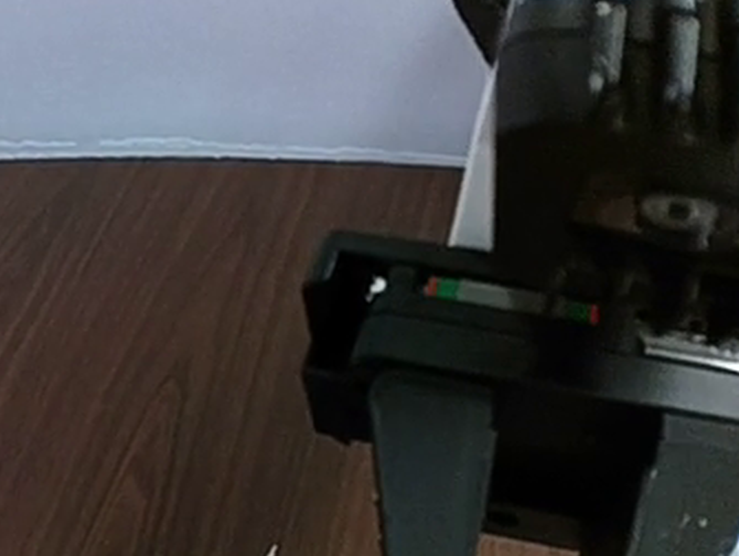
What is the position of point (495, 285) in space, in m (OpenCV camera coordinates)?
(0.022, 0.001, 0.127)

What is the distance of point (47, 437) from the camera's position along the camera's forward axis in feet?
1.467

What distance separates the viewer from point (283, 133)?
2.316 feet

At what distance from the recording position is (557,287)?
9.1 cm

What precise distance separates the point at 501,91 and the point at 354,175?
57.8 cm

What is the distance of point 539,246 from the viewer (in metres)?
0.079

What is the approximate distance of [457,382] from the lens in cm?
11.5

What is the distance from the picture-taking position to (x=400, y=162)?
682 mm

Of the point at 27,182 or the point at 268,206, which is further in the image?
the point at 27,182

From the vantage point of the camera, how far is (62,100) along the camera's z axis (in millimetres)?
714

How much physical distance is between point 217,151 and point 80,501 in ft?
1.211

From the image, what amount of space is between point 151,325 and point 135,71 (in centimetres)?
29.6

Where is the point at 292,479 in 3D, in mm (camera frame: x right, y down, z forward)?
(-44, 117, 419)

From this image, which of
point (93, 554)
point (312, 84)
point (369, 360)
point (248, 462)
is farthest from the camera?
point (312, 84)

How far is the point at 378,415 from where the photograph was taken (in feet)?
0.373

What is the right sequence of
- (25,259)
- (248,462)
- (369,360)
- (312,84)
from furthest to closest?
(312,84), (25,259), (248,462), (369,360)

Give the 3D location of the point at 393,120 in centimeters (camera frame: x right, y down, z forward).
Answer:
(2.3, -14.5, 67.7)

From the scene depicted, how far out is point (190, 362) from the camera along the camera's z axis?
489 mm

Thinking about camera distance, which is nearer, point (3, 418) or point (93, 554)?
point (93, 554)

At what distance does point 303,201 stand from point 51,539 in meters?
0.333

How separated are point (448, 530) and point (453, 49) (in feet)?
1.863

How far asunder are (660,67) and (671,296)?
4.0 cm

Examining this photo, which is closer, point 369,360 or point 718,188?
point 718,188
